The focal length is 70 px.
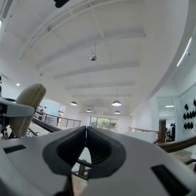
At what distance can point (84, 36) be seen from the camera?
1.80m

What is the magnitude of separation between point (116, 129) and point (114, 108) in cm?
211.5

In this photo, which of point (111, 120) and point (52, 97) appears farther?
point (111, 120)

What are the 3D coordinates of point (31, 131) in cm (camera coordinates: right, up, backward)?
(-108.9, -60.4, -78.6)

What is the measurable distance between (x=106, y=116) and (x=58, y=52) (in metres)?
6.70

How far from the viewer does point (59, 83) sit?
4.91m

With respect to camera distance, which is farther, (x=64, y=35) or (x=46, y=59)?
(x=46, y=59)

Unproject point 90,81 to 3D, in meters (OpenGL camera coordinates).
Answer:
(-0.468, 1.133, -4.551)

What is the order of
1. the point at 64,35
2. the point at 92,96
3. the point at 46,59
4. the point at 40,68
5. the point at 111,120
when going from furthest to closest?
the point at 111,120 > the point at 92,96 > the point at 40,68 > the point at 46,59 > the point at 64,35

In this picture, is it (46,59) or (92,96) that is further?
(92,96)

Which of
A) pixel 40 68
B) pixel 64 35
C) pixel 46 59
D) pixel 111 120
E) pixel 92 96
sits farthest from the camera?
pixel 111 120

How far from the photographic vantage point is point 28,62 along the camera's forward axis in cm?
249.3

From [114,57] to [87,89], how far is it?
333.6 centimetres

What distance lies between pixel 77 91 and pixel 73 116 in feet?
9.21

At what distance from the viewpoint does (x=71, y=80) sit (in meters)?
4.56

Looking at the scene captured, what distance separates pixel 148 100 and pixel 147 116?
88.7 cm

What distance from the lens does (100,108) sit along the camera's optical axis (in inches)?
291.65

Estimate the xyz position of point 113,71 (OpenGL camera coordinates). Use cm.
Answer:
(84.4, 141.4, -351.8)

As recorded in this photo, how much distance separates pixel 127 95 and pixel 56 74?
18.553 feet

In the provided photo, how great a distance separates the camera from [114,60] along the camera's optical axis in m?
2.87

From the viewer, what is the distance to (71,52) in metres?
2.35

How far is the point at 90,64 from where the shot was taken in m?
3.23

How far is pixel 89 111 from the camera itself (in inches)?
277.52
